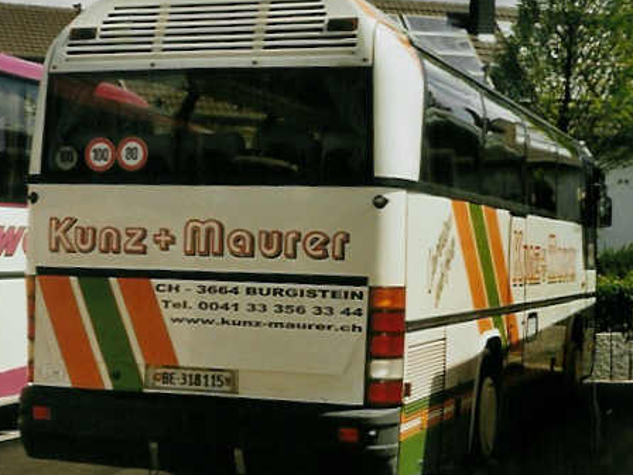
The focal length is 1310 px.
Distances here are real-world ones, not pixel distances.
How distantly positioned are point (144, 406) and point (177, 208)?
1.15 meters

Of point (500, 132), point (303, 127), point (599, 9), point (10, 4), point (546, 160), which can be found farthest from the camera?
point (10, 4)

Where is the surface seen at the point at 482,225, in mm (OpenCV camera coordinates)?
(1161, -85, 9291)

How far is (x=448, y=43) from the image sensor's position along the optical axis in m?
20.1

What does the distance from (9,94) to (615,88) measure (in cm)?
1485

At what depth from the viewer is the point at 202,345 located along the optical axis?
294 inches

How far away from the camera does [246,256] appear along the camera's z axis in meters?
7.41

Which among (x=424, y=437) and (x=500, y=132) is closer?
(x=424, y=437)

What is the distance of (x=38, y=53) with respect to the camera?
3950 cm

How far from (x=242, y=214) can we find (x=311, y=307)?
66 centimetres

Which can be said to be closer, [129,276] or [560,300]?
[129,276]

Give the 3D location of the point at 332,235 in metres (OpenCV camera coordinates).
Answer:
(0.09, -0.01, 7.25)

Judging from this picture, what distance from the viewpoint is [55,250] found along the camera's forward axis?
304 inches

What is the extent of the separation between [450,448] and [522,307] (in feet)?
8.39

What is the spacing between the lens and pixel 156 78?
7626 mm

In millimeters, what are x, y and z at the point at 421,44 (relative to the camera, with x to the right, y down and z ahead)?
(663, -1219, 8326)

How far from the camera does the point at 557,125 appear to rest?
22875 mm

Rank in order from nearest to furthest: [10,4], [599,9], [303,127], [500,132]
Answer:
[303,127], [500,132], [599,9], [10,4]

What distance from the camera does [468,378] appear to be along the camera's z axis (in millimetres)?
8876

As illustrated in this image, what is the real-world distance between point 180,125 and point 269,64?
24.6 inches

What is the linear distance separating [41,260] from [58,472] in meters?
2.24

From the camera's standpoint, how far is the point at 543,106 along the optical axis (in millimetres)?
23091

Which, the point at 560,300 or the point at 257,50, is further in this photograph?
the point at 560,300
